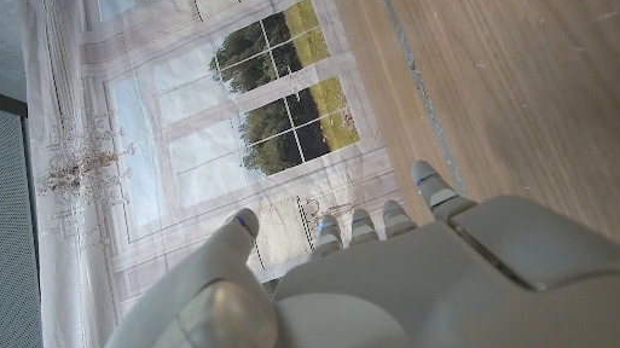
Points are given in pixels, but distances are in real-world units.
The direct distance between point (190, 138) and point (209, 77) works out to 140 mm.
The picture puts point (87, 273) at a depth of 576 mm.
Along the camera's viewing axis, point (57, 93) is 681 mm out.
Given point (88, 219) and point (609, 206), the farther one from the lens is point (88, 219).
